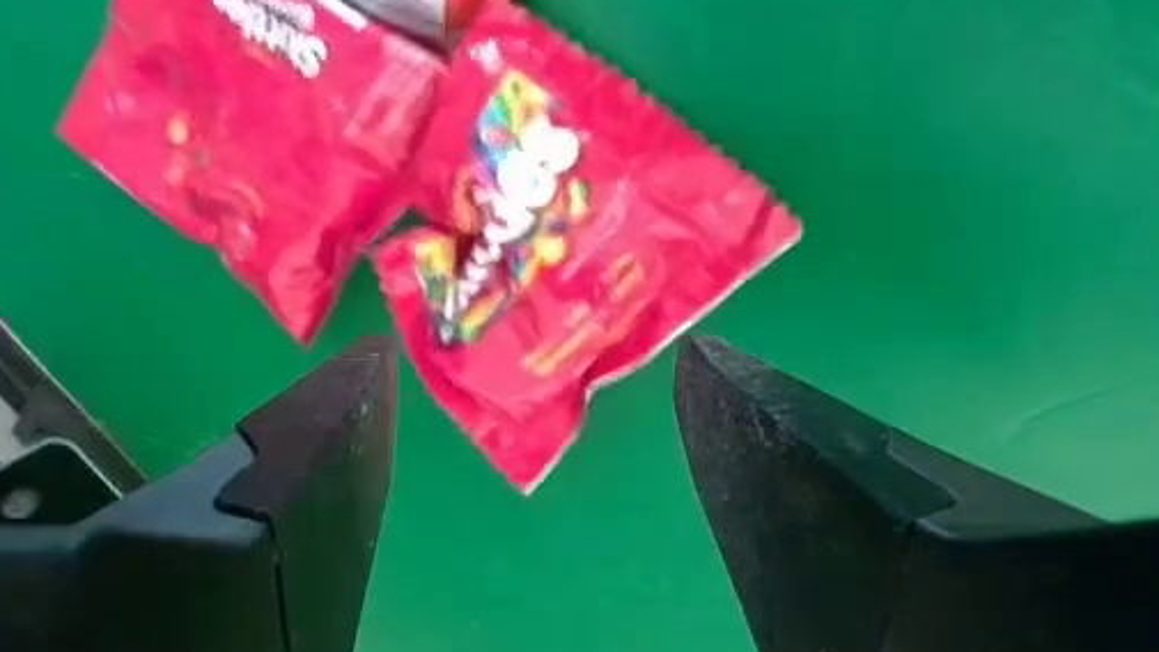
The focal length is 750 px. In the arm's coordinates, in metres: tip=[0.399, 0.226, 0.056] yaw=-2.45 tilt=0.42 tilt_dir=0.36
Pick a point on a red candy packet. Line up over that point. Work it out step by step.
Red candy packet: at (609, 226)
Where the gripper would land: (622, 302)
Offset right in the image ≈ -0.003 m
Offset up in the image ≈ 0.015 m
Image right, in the arm's axes = (cos(yaw), sin(yaw)) = (cos(-2.45), sin(-2.45)) = (-0.770, -0.638)
Image up, in the arm's axes = (-sin(yaw), cos(yaw)) = (0.638, -0.770)
Move = offset right × image right + offset up × image up = -0.003 × (-0.770, -0.638) + 0.015 × (0.638, -0.770) = (0.012, -0.010) m
Goal = tip + move = (0.399, 0.226) + (0.012, -0.010) = (0.411, 0.216) m
Length of the move = √(0.012² + (-0.010)²) = 0.016 m
Lined up to begin with (within 0.02 m)? 0.016 < 0.02, so yes
